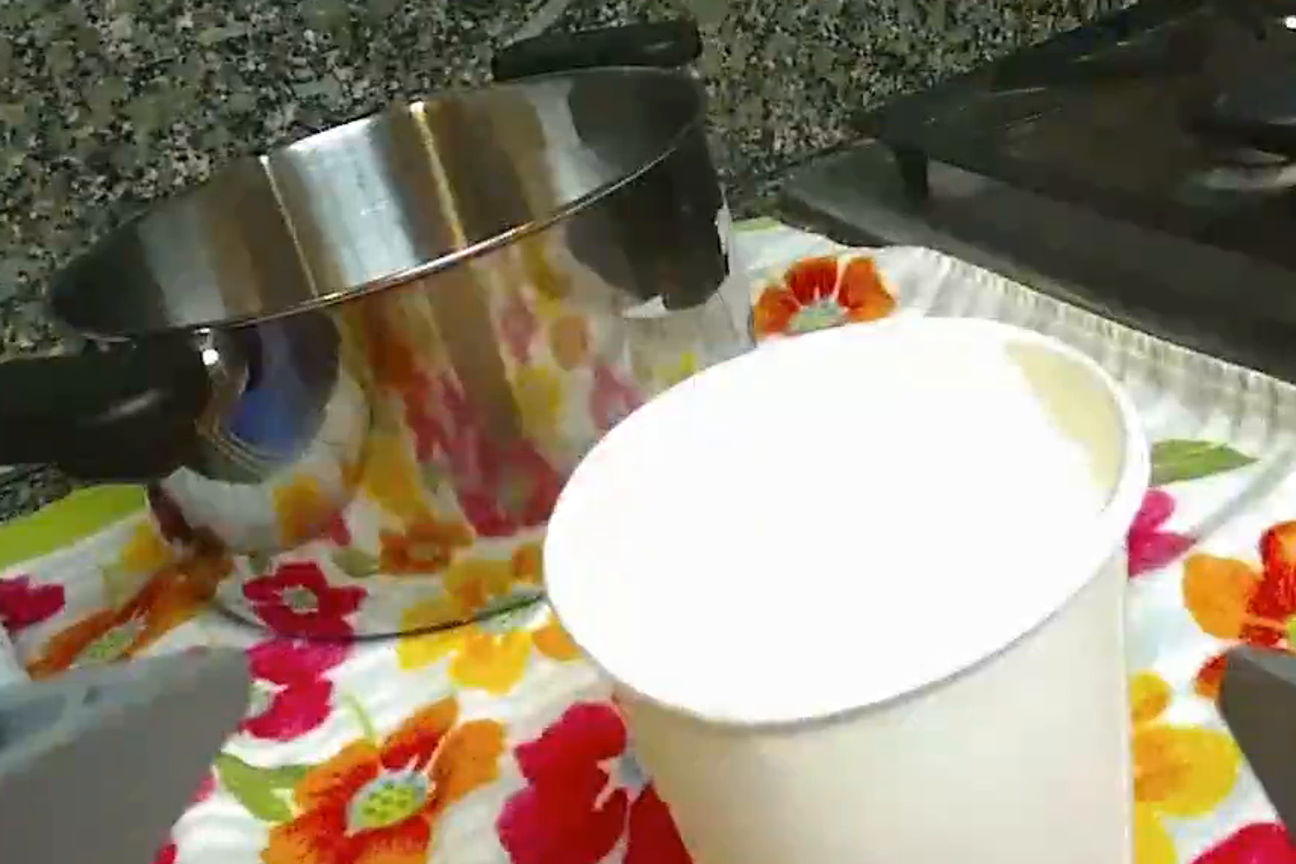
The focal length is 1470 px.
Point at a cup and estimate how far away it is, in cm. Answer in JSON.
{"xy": [830, 566], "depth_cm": 22.8}
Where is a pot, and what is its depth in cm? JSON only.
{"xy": [359, 347], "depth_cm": 33.6}
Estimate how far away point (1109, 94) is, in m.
0.604
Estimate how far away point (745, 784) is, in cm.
17.4
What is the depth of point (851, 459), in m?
0.231
